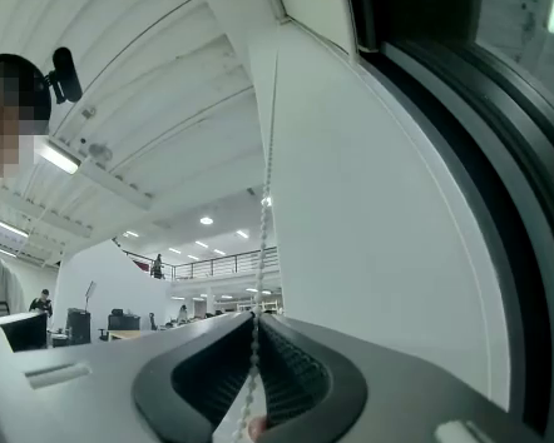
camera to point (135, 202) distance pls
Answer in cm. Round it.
191 cm.
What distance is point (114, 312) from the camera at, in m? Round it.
About 3.32 m from the camera.
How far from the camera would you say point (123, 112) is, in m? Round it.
1.08 m.
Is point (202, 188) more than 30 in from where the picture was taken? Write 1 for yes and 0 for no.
1
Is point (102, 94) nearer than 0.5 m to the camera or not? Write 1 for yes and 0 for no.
0
